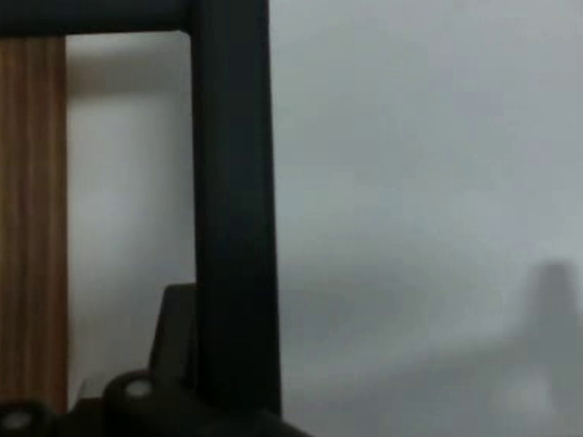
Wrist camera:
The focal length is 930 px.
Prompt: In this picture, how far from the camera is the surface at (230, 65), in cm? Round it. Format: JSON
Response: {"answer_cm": 16}

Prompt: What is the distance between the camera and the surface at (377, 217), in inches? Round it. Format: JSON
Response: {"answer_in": 9}

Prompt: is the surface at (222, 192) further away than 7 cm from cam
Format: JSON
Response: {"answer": true}

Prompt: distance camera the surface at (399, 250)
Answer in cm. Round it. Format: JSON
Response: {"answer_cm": 23}

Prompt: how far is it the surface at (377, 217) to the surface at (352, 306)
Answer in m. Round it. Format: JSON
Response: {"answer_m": 0.02}

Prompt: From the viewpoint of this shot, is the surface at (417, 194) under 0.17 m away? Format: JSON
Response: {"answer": false}

